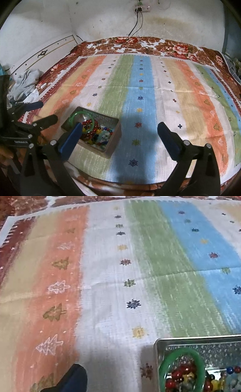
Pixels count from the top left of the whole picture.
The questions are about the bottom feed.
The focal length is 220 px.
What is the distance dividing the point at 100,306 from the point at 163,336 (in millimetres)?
114

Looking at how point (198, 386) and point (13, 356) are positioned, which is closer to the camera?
point (198, 386)

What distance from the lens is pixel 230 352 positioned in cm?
22.0

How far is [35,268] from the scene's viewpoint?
1.479ft

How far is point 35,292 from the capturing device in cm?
39.3

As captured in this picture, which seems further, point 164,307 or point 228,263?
point 228,263

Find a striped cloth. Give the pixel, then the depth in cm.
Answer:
(205, 271), 39.6 cm

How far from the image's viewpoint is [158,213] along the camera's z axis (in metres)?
0.609

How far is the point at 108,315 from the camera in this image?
1.093 ft

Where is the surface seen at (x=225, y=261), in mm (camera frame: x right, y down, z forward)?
(220, -72, 417)

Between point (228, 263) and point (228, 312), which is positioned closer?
point (228, 312)

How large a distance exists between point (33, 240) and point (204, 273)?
1.463ft

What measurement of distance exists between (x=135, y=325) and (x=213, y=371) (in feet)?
0.423

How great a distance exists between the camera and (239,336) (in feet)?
0.676

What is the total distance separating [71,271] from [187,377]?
299mm

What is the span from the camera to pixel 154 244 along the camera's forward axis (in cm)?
48.0

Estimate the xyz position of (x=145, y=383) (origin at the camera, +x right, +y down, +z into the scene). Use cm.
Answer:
(2.7, 10.8, 24.5)

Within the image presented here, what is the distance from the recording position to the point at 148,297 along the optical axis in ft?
1.171
